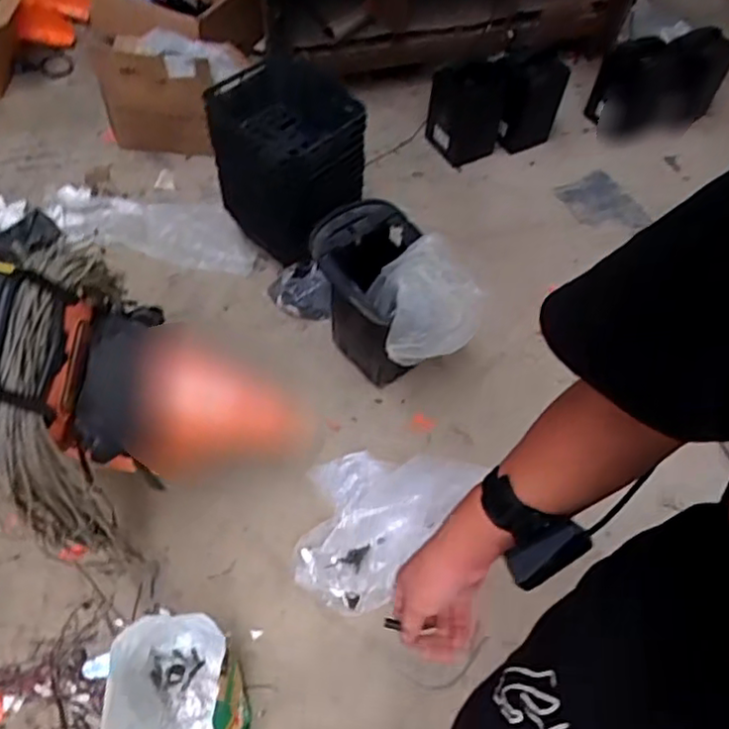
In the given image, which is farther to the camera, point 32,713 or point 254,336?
point 254,336

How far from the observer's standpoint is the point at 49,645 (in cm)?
128.0

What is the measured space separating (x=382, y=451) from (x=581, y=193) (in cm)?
123.1

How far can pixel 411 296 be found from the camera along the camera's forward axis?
4.643ft

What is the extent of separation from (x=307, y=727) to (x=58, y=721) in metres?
0.46

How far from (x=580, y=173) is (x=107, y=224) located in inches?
61.21

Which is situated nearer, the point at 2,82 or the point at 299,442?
the point at 299,442

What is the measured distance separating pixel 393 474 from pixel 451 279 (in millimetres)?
452

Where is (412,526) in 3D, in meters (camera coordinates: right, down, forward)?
(0.104, 0.350, 1.417)

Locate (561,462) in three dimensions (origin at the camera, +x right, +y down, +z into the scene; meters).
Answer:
(0.155, 0.077, 0.515)

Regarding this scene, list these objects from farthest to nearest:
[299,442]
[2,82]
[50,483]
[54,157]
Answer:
[2,82] → [54,157] → [299,442] → [50,483]

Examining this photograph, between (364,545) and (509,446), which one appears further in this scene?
(509,446)

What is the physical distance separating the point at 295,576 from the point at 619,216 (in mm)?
1594

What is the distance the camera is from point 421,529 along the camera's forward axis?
1.41 m

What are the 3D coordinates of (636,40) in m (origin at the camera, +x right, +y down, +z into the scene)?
(1.014, -1.210, 2.443)

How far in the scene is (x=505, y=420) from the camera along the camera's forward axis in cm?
174.3

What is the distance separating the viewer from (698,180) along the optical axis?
2.35 m

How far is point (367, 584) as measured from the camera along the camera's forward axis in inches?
53.83

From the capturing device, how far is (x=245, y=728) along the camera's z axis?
1.20m

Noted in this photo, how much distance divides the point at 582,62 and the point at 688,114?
0.42 m

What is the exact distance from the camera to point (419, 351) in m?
1.43

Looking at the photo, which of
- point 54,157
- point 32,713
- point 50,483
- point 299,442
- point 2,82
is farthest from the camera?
point 2,82

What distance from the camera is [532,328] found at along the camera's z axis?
70.42 inches
